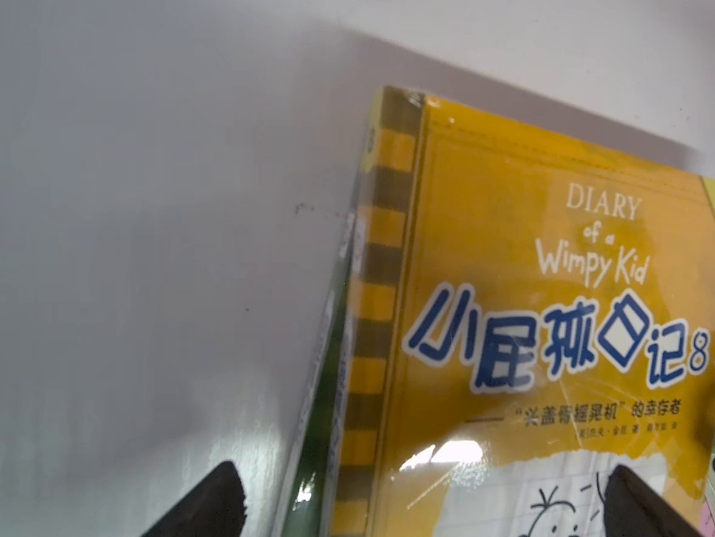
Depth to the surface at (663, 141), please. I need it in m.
Approx. 0.145 m.
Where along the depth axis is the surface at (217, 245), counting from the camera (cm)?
Approx. 11.3 cm.
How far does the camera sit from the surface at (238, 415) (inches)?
Approx. 4.7 in.
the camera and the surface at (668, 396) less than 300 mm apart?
Yep.
